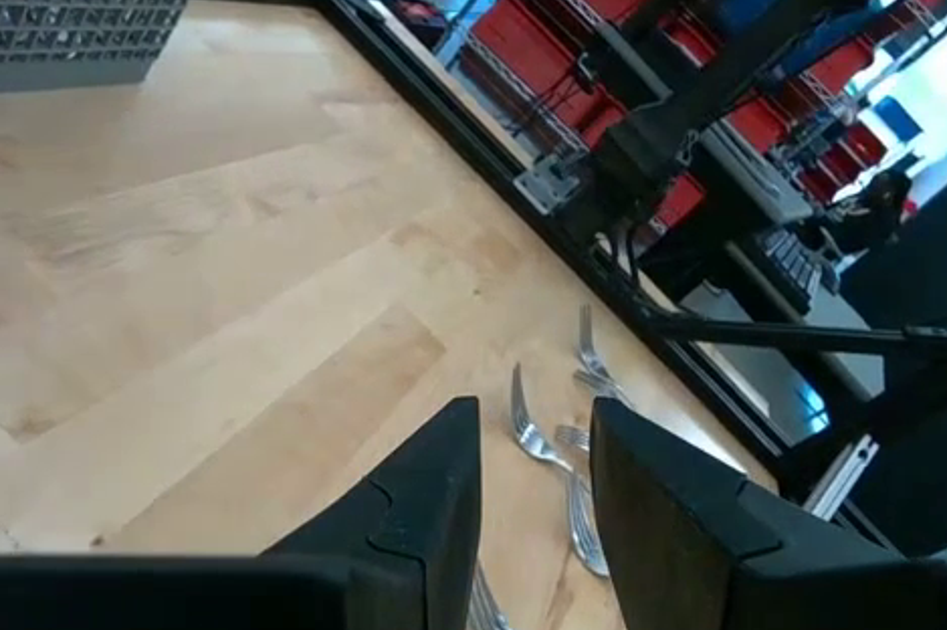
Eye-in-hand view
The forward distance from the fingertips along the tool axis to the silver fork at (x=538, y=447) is 29.7 centimetres.
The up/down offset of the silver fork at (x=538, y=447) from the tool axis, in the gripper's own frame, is 18.1 centimetres down.
